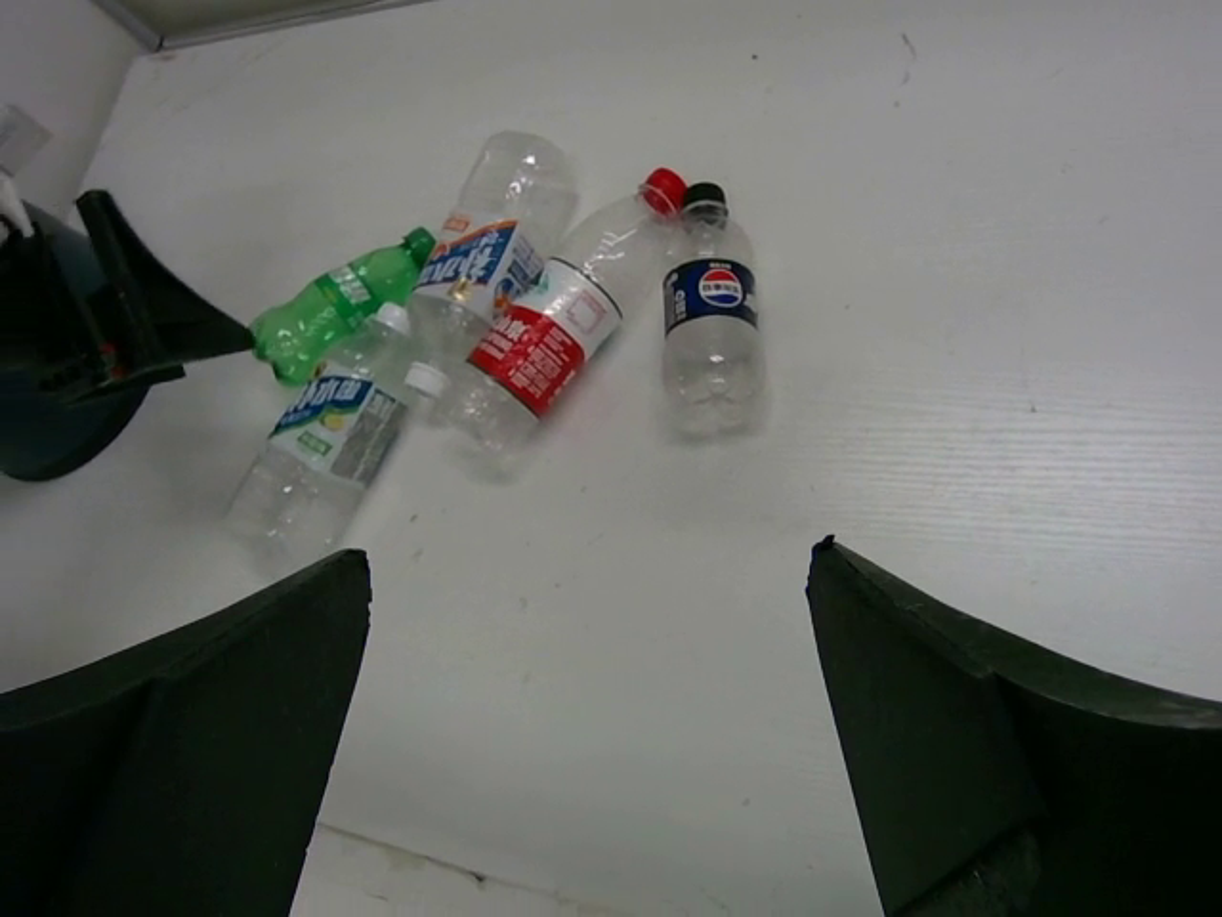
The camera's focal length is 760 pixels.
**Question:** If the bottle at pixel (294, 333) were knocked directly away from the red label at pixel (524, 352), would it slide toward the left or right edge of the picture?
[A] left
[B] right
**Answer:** [A] left

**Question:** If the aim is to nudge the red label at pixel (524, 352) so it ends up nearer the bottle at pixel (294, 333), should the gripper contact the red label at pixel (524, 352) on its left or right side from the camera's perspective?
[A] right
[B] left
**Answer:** [A] right

